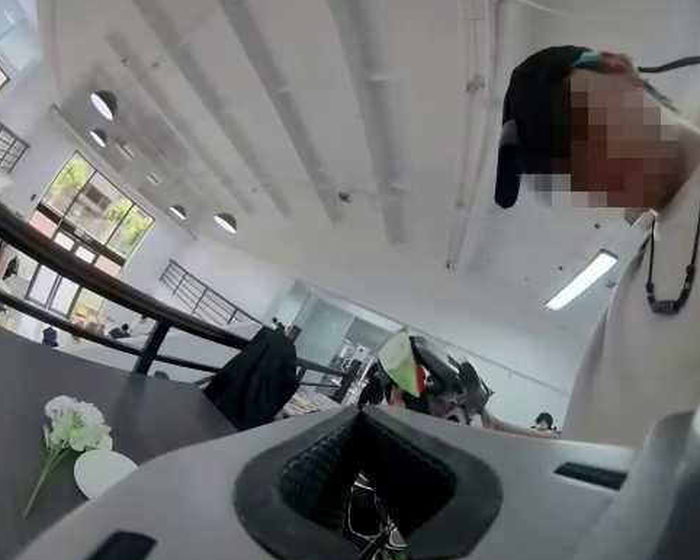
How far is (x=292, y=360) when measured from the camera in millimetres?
1183

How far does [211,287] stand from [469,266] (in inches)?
227.97

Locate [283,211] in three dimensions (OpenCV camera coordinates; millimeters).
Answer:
(-1528, -1608, 4916)

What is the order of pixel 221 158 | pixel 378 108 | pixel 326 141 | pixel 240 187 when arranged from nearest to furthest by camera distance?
pixel 378 108 < pixel 326 141 < pixel 221 158 < pixel 240 187

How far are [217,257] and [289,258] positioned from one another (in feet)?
8.005

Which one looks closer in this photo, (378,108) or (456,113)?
(456,113)

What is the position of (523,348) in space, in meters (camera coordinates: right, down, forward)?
(2.667, 1.024, 2.701)

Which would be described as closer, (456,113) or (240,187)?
(456,113)

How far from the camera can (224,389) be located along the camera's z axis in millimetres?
834

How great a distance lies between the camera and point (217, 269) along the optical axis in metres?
5.357

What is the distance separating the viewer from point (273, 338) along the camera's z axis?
1.077m

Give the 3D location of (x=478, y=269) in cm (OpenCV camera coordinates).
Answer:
(211.9, -20.8, 329.6)

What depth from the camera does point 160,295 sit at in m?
5.283

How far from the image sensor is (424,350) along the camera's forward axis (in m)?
0.241

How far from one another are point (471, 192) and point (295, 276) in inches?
142.09

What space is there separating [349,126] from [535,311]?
3.926m

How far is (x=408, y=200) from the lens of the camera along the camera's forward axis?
3139 mm

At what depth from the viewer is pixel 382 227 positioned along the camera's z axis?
13.071ft

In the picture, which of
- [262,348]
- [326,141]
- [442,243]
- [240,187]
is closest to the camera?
[262,348]

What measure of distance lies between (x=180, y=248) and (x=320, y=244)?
4871 mm

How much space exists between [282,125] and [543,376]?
5.520 m

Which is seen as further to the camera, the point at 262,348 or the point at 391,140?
the point at 391,140

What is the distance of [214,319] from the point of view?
4.669 metres
